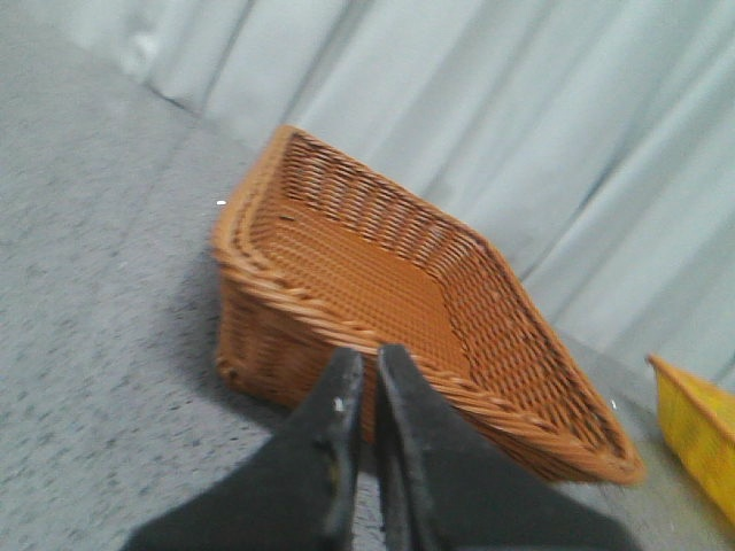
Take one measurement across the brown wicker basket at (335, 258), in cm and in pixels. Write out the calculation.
Actual span ≈ 24.1 cm
Opposite edges: (214, 230), (641, 463)
Span in the image = √((641 - 214)² + (463 - 230)²) = 486 px
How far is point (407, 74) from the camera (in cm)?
61.0
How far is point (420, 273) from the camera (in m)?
0.548
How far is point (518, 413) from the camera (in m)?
0.254
